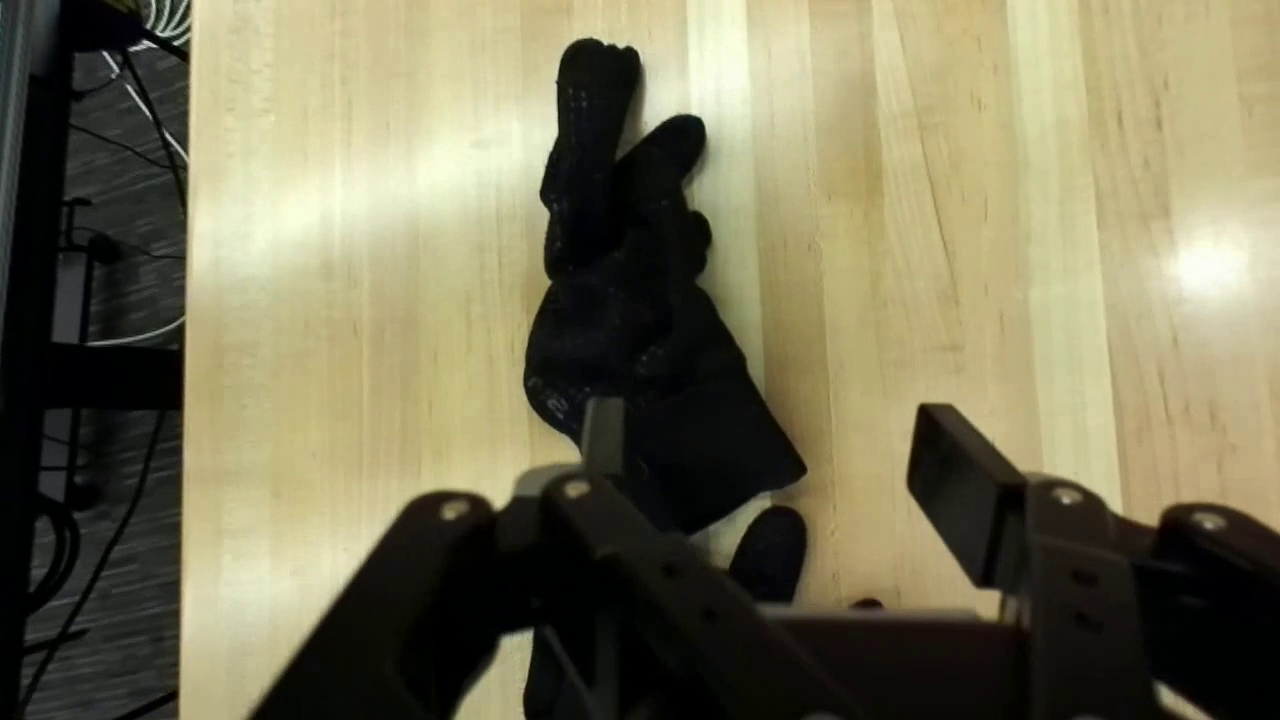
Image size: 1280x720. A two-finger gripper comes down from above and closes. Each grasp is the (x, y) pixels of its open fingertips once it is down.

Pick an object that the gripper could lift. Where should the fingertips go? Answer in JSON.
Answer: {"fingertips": [[527, 314], [722, 249]]}

